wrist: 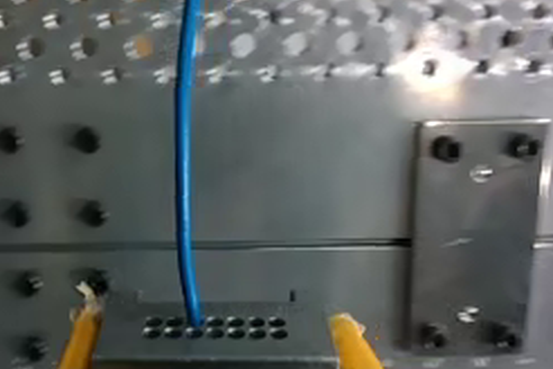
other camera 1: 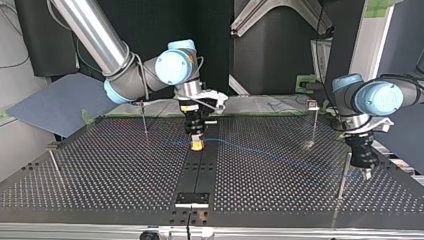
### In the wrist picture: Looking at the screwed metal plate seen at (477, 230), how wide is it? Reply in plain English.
The screwed metal plate seen at (477, 230) is roughly 5.0 cm across.

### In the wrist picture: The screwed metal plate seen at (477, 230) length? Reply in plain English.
Measured end to end, the screwed metal plate seen at (477, 230) is approximately 9.8 cm.

